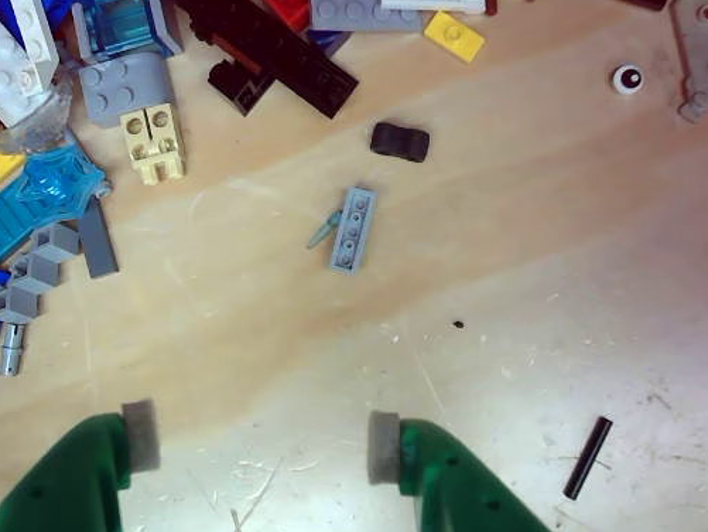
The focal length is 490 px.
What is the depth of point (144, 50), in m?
0.18
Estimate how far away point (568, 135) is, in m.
0.18
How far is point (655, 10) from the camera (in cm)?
17.5
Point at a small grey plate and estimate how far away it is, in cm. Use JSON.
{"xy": [352, 229], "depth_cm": 18.4}
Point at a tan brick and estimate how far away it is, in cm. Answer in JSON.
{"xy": [153, 143], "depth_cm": 18.2}
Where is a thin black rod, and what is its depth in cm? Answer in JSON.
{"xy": [590, 459], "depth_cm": 17.7}
